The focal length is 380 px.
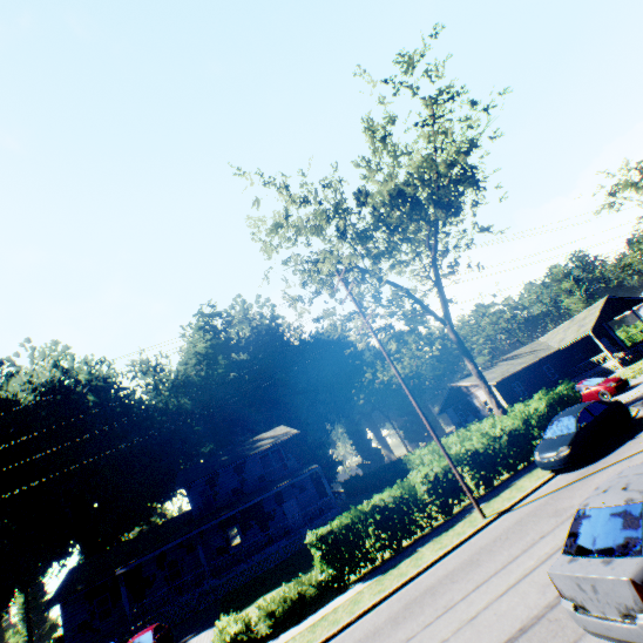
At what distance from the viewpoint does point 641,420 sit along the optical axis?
16677mm

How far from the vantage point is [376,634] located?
33.7ft

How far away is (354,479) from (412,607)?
49.6m

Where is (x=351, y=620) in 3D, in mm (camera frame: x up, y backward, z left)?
(-9024, -11851, -882)

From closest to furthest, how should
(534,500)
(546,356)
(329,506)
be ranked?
(534,500) → (329,506) → (546,356)

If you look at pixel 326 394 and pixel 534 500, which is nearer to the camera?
pixel 534 500

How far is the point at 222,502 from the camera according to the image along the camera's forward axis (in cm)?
3263

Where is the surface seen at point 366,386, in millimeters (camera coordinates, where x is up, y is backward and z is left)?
(-13007, -76067, -8905)

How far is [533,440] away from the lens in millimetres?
20807

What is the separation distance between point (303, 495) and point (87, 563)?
18.7 meters

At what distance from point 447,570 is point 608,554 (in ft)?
25.1

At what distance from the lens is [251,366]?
56.6 meters

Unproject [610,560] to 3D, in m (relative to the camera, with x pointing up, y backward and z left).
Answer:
(-3.28, -5.44, -3.96)

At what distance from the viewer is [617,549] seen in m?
5.48

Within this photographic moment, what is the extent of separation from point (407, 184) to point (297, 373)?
4338 centimetres

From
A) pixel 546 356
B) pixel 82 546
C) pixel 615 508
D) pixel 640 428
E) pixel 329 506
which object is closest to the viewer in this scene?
pixel 615 508

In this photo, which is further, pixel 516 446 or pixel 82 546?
pixel 82 546

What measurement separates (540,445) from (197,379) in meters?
53.9

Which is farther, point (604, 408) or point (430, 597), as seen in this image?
point (604, 408)

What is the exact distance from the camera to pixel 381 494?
55.9ft

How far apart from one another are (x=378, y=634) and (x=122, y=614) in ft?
89.5

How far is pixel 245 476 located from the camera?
111 feet

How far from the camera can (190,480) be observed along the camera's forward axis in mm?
32382
